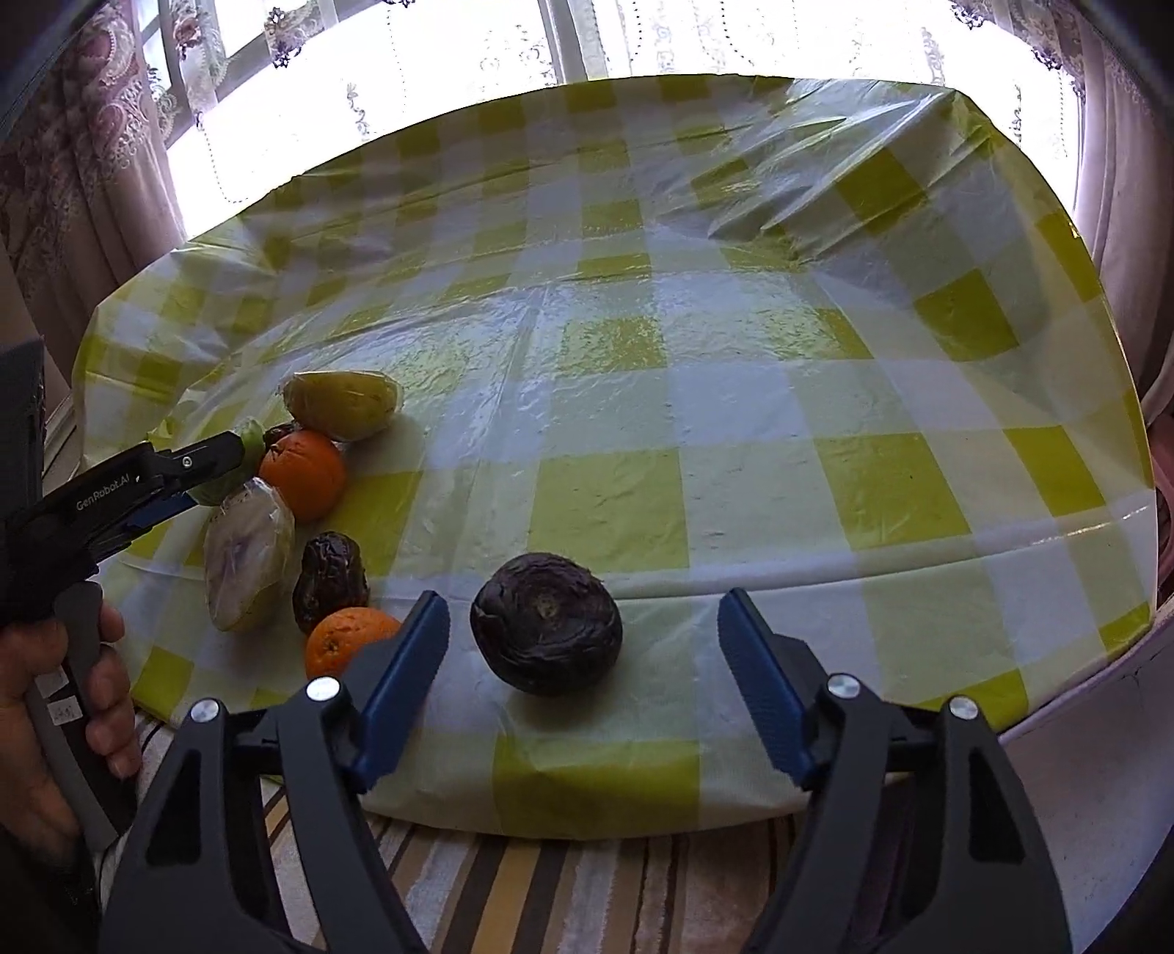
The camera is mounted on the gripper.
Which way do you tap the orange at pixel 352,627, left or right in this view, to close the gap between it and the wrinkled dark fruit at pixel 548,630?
right
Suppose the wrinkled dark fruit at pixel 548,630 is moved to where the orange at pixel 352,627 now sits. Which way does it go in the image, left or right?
left
